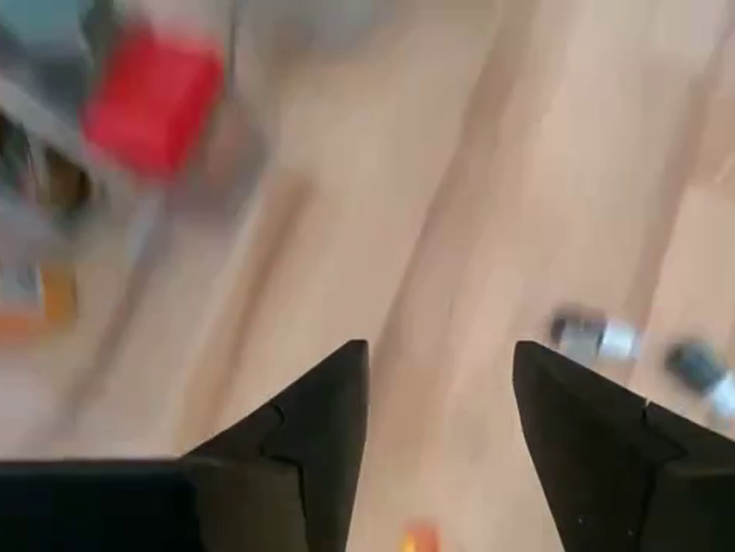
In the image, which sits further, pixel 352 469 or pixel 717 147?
pixel 717 147

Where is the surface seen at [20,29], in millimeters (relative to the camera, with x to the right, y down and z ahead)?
(-142, -101, 212)

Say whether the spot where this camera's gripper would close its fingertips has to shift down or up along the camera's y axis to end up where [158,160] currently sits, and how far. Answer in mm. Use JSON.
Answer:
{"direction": "up", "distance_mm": 71}

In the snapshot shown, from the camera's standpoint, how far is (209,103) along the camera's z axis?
0.239 metres

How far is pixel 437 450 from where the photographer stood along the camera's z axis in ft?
0.888

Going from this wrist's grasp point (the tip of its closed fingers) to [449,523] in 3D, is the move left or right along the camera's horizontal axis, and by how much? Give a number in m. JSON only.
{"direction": "right", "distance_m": 0.027}

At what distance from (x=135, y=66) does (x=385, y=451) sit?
0.228 meters

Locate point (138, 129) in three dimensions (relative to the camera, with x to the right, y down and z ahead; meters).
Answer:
(-0.101, -0.065, 0.225)

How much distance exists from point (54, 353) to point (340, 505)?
0.276m

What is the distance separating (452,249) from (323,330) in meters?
0.090

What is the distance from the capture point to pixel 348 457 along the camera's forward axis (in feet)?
0.281

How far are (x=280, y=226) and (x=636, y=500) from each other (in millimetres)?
265

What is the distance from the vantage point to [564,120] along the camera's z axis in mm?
309

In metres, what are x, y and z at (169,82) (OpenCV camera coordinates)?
(-0.089, -0.088, 0.230)

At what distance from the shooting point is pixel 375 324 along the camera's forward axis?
0.943 ft

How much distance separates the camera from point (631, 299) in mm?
282

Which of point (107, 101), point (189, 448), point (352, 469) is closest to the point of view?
point (352, 469)

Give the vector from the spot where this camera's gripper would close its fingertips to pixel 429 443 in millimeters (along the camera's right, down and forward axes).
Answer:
(17, 73, 163)

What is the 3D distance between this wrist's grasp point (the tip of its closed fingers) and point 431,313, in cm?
18.0

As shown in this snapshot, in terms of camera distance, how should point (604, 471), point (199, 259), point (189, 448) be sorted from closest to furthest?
point (604, 471) < point (189, 448) < point (199, 259)

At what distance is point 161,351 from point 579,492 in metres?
0.263

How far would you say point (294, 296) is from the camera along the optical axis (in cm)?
29.3

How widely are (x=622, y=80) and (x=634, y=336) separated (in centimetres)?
16.7

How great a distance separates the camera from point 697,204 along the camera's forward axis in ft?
0.959

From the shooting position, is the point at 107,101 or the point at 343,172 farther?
the point at 343,172

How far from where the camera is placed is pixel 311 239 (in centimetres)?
30.0

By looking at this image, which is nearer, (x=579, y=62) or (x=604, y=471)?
(x=604, y=471)
